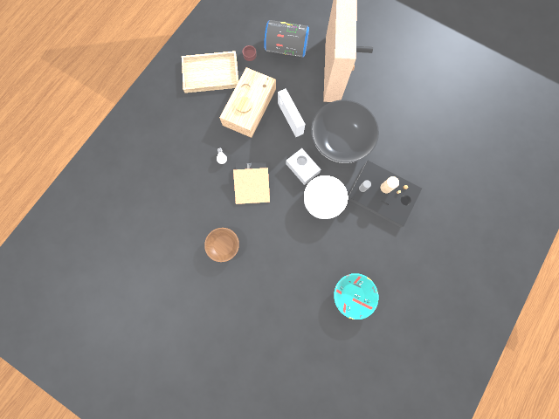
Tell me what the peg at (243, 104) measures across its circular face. about 4.2 centimeters
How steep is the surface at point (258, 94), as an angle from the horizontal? about 0°
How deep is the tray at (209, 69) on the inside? about 1.1 centimeters
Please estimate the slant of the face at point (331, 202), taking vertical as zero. about 90°
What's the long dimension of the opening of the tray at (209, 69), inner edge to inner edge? about 13.7 centimeters
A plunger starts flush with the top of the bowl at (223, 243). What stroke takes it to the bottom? about 2.1 centimeters
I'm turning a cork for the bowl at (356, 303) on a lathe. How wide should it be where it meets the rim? about 9.6 centimeters
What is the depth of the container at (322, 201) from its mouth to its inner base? about 3.5 centimeters
